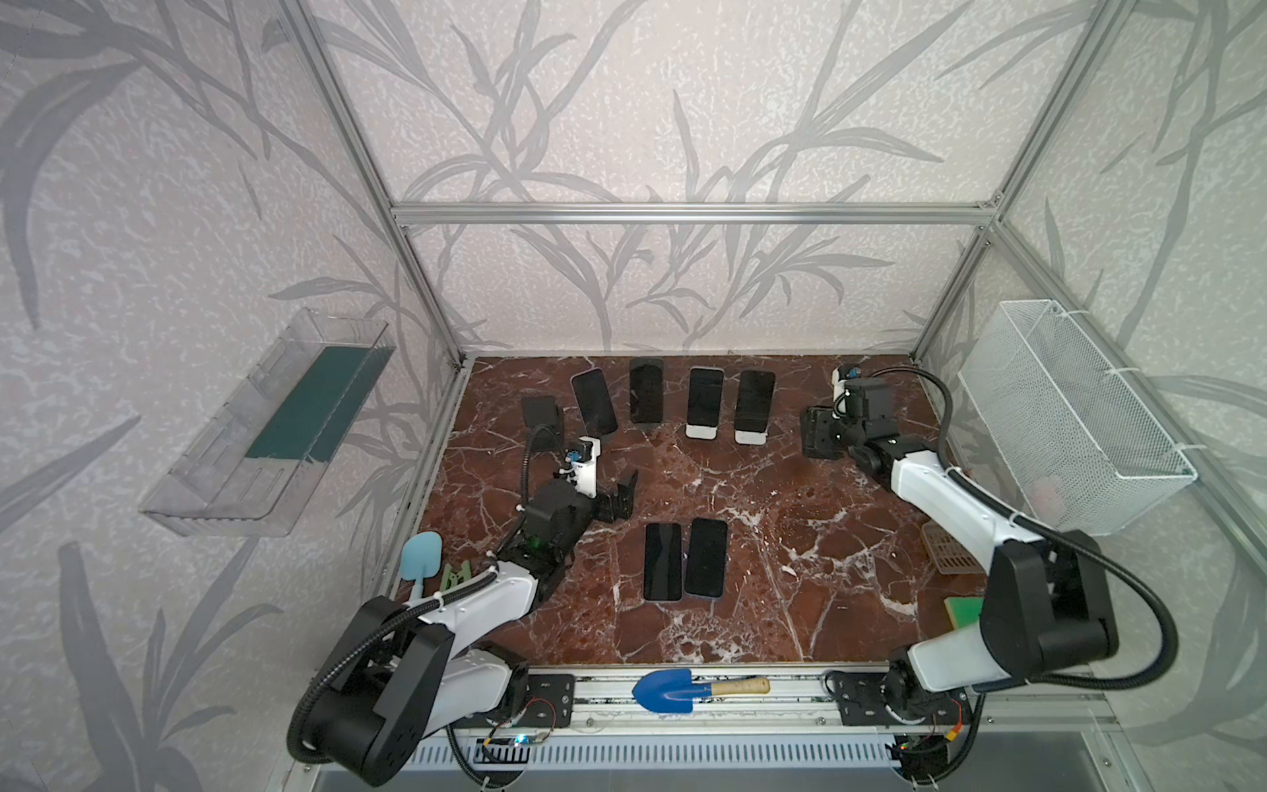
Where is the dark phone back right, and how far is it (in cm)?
(753, 421), 105.1 cm
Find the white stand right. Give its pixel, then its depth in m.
(742, 437), 1.075 m
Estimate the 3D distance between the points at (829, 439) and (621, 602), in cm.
46.1
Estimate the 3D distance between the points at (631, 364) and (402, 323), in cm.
50.7
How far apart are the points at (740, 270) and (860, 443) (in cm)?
56.0
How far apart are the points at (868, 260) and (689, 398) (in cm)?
51.1
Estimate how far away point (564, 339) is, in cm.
126.3
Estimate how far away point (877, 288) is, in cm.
115.6
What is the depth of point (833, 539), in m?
0.933
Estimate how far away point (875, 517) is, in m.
0.947
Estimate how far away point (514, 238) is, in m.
1.036
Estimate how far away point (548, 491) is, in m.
0.683
